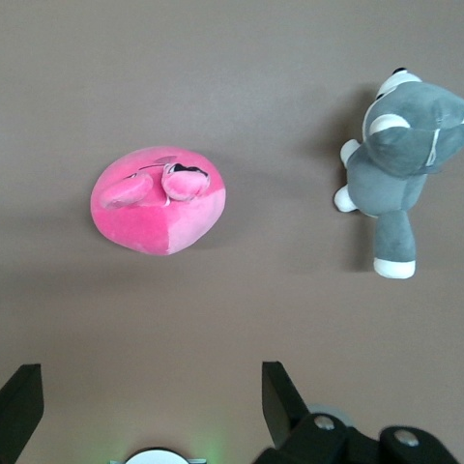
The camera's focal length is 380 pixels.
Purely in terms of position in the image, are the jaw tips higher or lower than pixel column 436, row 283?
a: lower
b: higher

a

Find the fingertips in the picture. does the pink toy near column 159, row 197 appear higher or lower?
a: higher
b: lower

a

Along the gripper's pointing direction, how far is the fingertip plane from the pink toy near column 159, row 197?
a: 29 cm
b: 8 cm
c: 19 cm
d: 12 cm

a

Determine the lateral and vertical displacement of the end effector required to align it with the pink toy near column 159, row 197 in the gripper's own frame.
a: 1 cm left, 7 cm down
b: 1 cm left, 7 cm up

b

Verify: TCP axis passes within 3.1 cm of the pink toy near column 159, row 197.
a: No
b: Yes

a

